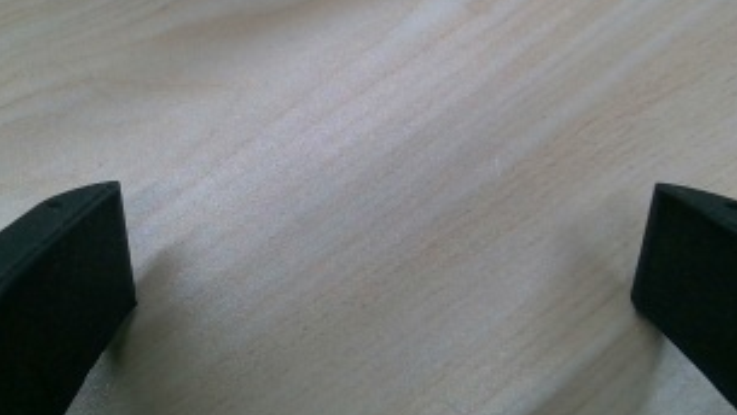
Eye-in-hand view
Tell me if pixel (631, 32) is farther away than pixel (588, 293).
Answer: yes
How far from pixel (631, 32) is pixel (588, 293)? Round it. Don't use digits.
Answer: seven centimetres
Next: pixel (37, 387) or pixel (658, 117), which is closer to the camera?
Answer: pixel (37, 387)
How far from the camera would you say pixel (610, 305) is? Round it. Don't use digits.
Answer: ten centimetres
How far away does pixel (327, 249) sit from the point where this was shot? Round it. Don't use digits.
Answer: ten centimetres
